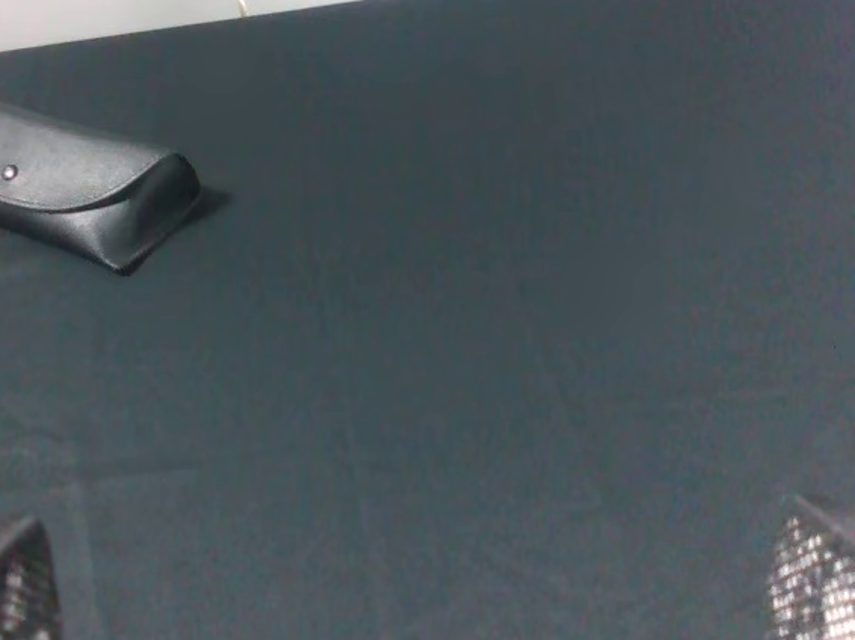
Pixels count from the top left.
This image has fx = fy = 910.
[INFO] fingertip-to-case at 56,180 lateral offset: Left 0.17 m.
[INFO] range to the case at 56,180: 0.48 m.
